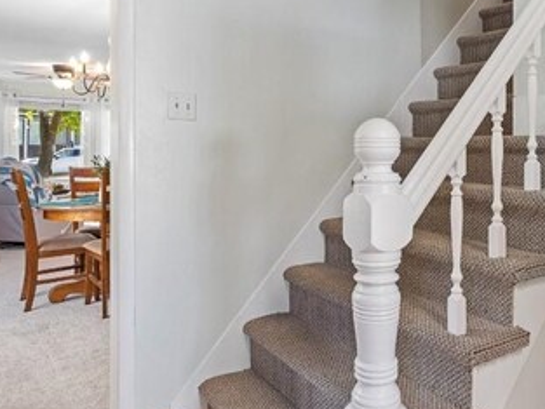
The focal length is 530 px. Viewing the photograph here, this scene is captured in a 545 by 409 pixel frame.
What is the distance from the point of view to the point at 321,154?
2.55 m

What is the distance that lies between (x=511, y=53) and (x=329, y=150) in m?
1.14

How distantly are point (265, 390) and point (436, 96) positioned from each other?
176cm

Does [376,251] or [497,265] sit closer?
[376,251]

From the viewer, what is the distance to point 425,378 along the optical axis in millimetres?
1609

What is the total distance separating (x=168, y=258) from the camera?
2.22 metres

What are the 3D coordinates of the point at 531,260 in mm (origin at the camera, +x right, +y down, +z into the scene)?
(833, 184, 1593)

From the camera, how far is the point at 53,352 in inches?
129

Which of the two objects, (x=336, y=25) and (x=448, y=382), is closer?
(x=448, y=382)

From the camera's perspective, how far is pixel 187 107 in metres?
2.18

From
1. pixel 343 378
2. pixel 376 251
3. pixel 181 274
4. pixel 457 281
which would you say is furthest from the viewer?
pixel 181 274

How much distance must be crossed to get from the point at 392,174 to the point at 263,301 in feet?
4.45

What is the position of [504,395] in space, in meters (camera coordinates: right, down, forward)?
(0.69, 0.57, 1.52)

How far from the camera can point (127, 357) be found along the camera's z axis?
2185 mm

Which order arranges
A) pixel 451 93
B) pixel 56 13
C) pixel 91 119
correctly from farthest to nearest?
pixel 91 119, pixel 56 13, pixel 451 93

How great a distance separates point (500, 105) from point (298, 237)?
1.21 metres

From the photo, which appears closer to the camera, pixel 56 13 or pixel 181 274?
pixel 181 274

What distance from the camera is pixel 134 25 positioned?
6.73ft

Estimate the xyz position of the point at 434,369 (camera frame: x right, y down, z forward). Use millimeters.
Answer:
(490, 495, 1572)

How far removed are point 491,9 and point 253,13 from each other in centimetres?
151

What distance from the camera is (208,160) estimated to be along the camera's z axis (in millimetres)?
2253

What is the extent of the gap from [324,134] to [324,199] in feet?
1.03

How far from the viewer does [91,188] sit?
4.90 m
